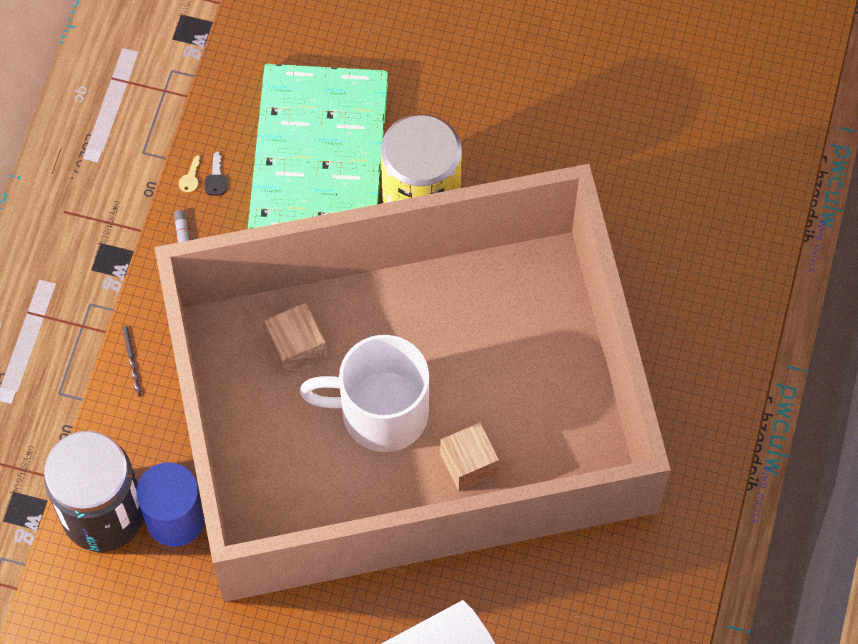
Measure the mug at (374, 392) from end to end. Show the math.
True size ≈ 9.9 cm
Endpoints: (346, 428), (413, 345)
Size in pixels = √((413 - 346)² + (428 - 345)²) = 107 px
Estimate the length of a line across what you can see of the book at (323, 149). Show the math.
True size ≈ 11.9 cm
Endpoints: (256, 144), (380, 154)
Size in pixels = √((380 - 256)² + (154 - 144)²) = 124 px
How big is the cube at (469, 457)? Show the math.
True size ≈ 5.0 cm
Endpoints: (457, 432), (481, 481)
Size in pixels = √((481 - 457)² + (481 - 432)²) = 55 px
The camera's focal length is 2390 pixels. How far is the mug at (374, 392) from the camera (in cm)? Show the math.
Depth = focal length × true size / size in pixels = 2390 × 9.9 / 107 = 221.1 cm
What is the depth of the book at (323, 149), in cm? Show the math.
Depth = focal length × true size / size in pixels = 2390 × 11.9 / 124 = 229.4 cm
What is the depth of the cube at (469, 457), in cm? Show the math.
Depth = focal length × true size / size in pixels = 2390 × 5.0 / 55 = 217.3 cm
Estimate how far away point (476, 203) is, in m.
2.166
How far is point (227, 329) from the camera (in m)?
2.232
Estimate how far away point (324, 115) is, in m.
2.298
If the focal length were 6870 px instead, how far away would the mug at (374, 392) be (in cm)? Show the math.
Depth = focal length × true size / size in pixels = 6870 × 9.9 / 107 = 635.6 cm
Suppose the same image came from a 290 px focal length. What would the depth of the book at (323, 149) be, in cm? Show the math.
Depth = focal length × true size / size in pixels = 290 × 11.9 / 124 = 27.8 cm
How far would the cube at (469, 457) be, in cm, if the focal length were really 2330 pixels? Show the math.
Depth = focal length × true size / size in pixels = 2330 × 5.0 / 55 = 211.8 cm
